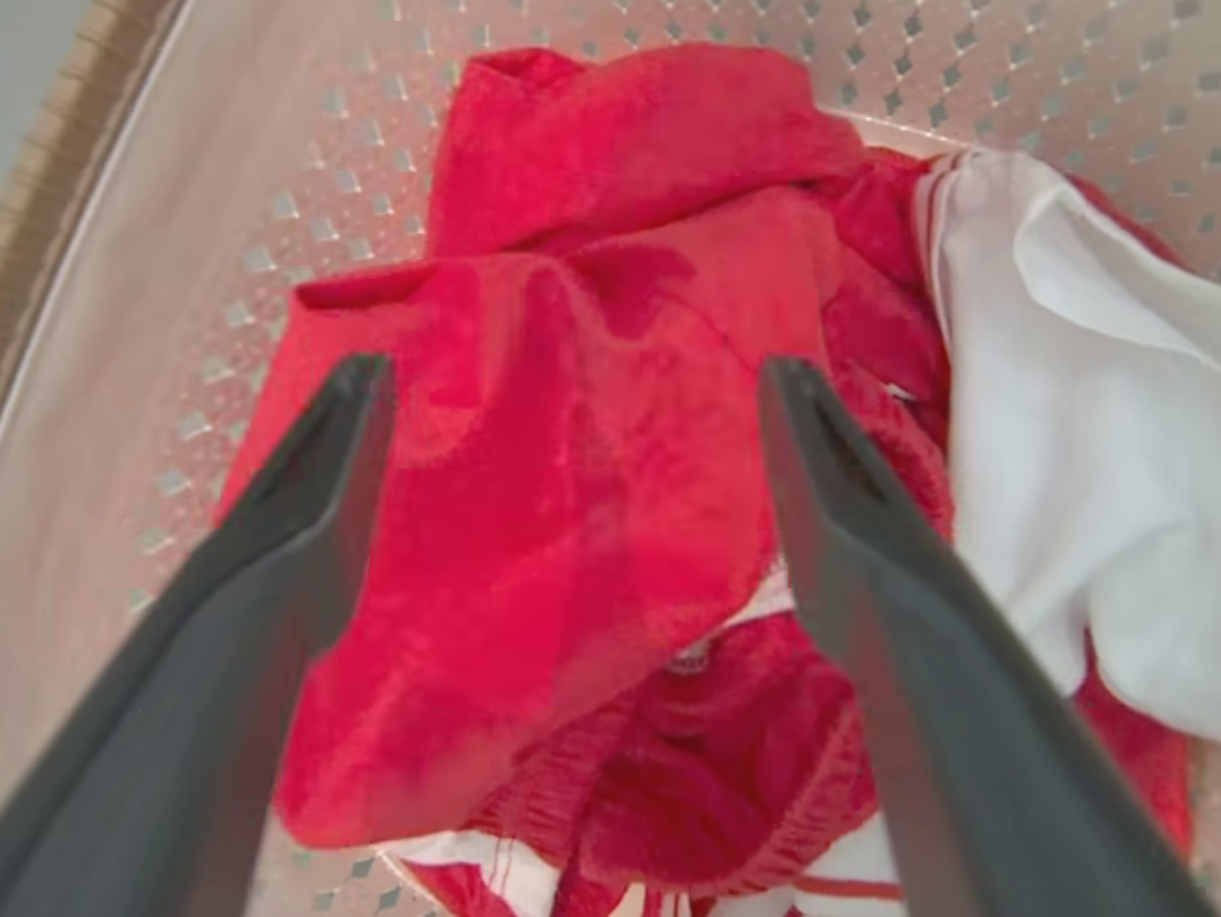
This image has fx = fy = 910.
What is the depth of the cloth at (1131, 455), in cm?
18.9
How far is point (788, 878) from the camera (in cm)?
20.8
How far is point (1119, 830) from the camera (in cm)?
5.7
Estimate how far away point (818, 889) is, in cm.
20.7
